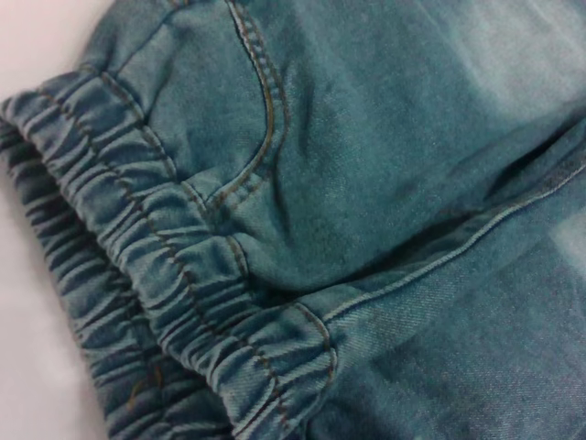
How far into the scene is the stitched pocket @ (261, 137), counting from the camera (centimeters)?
About 24.3 centimeters.

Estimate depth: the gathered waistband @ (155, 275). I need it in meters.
The gathered waistband @ (155, 275) sits about 0.187 meters away.

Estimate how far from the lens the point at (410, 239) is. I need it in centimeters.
It's roughly 25.3 centimeters from the lens.

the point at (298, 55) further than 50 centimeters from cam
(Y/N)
N

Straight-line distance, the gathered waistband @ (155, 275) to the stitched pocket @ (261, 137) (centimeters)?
8.5 centimeters or so.

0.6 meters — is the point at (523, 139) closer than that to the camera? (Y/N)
Y

